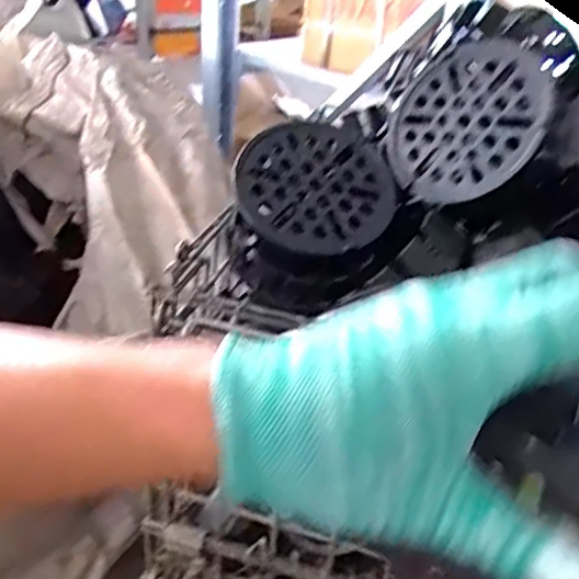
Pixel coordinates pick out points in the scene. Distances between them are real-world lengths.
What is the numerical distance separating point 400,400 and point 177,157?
2.868ft

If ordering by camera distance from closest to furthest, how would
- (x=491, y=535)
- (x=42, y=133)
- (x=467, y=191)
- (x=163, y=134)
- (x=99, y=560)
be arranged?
(x=491, y=535) → (x=467, y=191) → (x=99, y=560) → (x=163, y=134) → (x=42, y=133)

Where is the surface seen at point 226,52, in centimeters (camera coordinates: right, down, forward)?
(-13.2, -49.5, 134.5)

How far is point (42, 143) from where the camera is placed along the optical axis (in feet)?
3.871

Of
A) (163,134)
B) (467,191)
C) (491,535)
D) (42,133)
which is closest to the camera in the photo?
(491,535)

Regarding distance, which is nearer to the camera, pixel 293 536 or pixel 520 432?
pixel 520 432

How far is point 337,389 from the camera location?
214 mm

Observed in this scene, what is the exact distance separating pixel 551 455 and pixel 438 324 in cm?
6.0

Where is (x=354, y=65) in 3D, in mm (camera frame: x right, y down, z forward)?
(125, -428, 1231)

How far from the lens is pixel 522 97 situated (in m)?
0.484

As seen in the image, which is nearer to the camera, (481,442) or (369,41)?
(481,442)

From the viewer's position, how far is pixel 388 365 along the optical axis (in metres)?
0.210

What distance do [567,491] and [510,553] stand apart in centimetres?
2.9

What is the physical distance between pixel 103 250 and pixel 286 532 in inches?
21.43

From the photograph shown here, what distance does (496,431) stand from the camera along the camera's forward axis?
0.721 feet

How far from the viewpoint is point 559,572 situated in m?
0.205

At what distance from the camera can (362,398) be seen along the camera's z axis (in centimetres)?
21.1

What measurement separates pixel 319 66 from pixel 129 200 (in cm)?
51.2

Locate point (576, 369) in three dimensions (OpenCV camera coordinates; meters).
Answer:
(0.088, 0.024, 0.199)

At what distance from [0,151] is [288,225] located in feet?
3.008

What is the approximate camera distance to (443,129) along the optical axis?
52.8 cm

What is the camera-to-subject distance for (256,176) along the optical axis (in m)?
0.531

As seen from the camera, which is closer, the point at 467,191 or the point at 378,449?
the point at 378,449
